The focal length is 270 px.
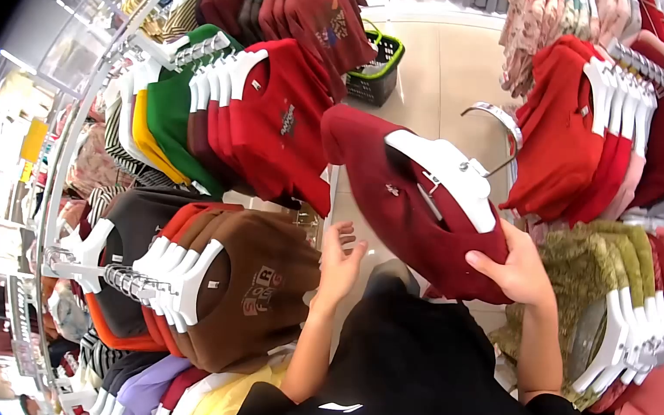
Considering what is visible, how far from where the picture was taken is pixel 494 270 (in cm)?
27.2

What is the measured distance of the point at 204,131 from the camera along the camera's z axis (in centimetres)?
67.1

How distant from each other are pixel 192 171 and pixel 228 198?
42.18 inches

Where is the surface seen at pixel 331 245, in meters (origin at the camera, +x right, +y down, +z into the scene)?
(0.000, 0.064, 0.453)

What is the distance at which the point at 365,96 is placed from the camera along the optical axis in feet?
5.370

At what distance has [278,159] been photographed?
31.43 inches

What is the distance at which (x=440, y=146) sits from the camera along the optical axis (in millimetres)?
243

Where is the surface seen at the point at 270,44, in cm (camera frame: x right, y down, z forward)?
(-19.6, -47.3, 66.7)

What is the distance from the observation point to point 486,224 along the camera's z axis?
264mm

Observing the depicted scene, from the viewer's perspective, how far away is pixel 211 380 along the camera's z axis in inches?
22.61

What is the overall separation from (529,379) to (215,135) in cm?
86.6

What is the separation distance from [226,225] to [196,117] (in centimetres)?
33.9

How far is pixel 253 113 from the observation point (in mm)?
690

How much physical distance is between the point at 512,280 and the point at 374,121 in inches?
10.00

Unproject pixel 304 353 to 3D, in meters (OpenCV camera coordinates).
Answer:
(-0.051, 0.231, 0.385)

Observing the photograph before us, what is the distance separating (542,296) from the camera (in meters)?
0.243
